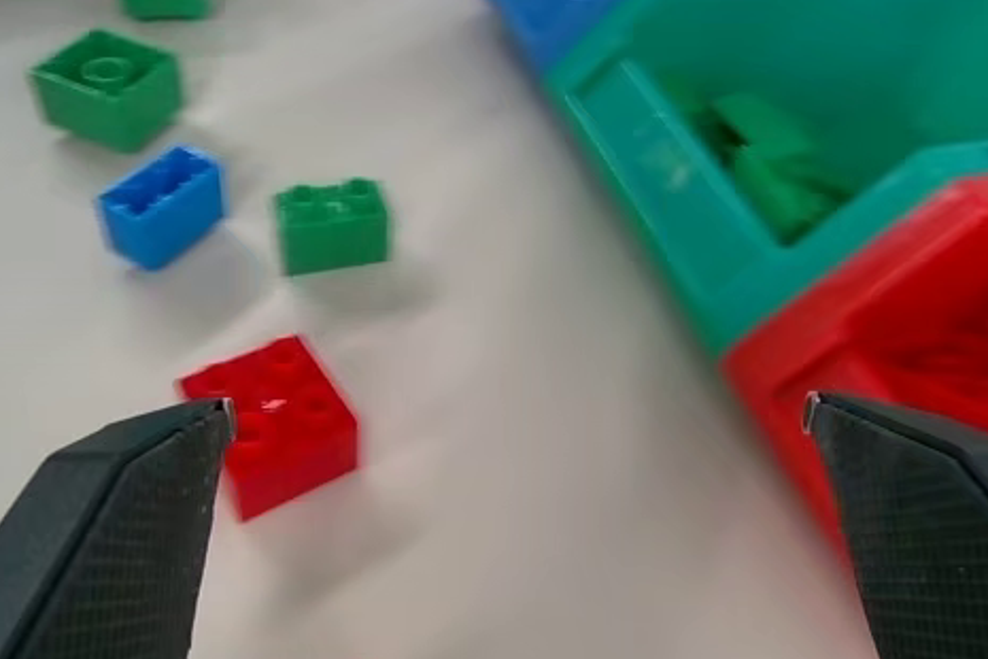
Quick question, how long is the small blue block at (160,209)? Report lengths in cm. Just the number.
4

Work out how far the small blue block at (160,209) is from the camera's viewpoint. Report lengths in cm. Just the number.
23

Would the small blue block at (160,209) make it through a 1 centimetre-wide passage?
No

